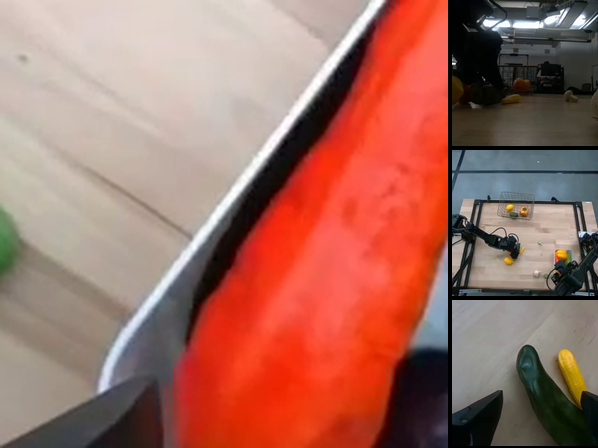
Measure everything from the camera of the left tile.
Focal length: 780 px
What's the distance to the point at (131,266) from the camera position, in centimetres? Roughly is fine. 23 centimetres
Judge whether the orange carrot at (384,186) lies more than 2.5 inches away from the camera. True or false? true
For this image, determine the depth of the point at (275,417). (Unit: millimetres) 131 millimetres
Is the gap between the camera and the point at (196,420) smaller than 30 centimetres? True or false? true
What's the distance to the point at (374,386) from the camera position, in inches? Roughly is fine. 5 inches
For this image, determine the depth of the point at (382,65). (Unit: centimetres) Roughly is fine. 14 centimetres
